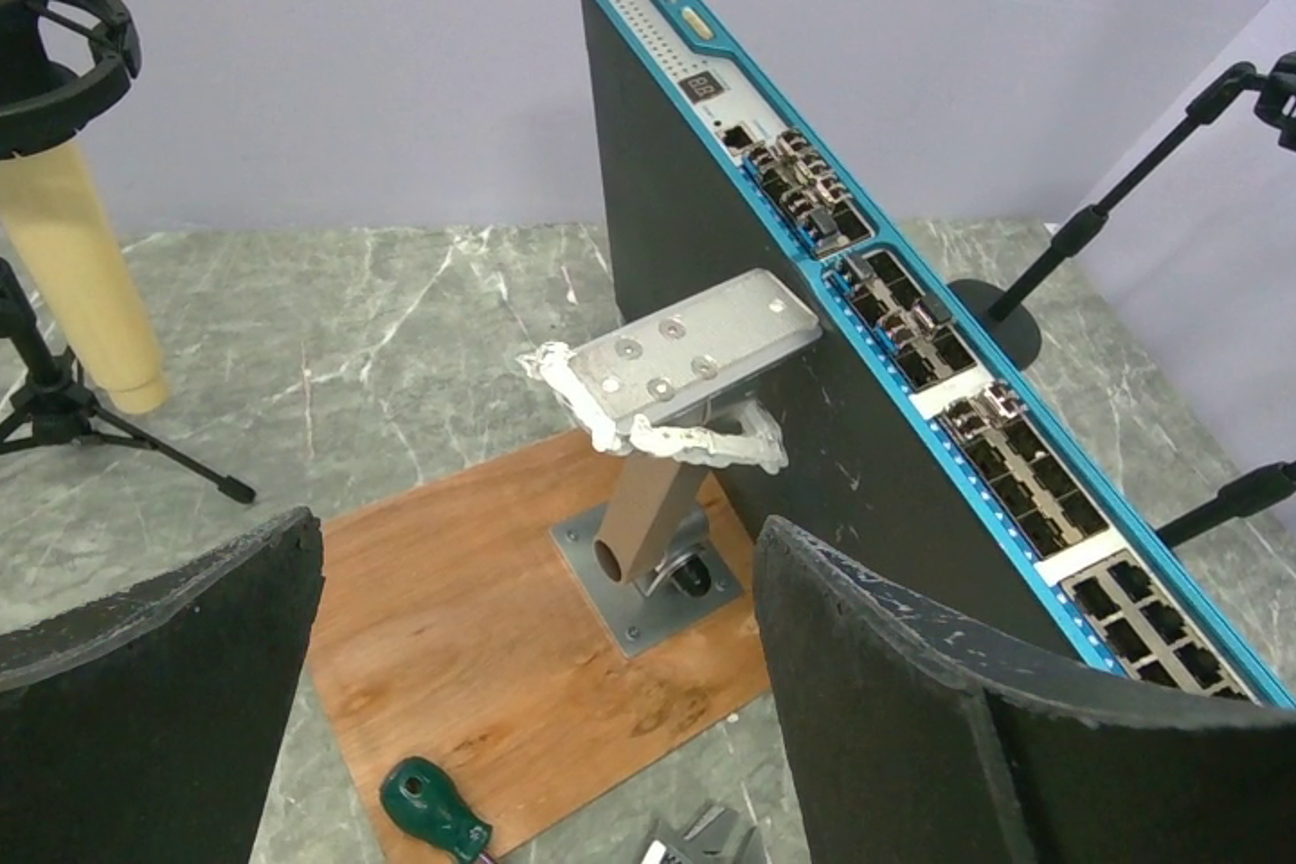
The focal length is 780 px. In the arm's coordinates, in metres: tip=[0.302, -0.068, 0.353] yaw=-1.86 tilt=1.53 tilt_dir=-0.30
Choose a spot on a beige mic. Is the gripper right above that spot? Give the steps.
Beige mic: at (42, 216)
Where the gripper would land: (428, 824)
Error right in the picture ≈ -0.167 m
Error up in the picture ≈ 0.144 m
Picture right, in the arm's axes = (cos(yaw), sin(yaw)) = (cos(-1.86), sin(-1.86)) = (-0.285, -0.958)
Picture up, in the arm's axes = (-sin(yaw), cos(yaw)) = (0.958, -0.285)
Move = error right × picture right + error up × picture up = -0.167 × (-0.285, -0.958) + 0.144 × (0.958, -0.285) = (0.186, 0.119) m
Target = tip + move = (0.302, -0.068) + (0.186, 0.119) = (0.488, 0.051) m
Length of the move = √(0.186² + 0.119²) = 0.221 m
Lined up (within 0.02 m)? 0.221 ≥ 0.02, so no
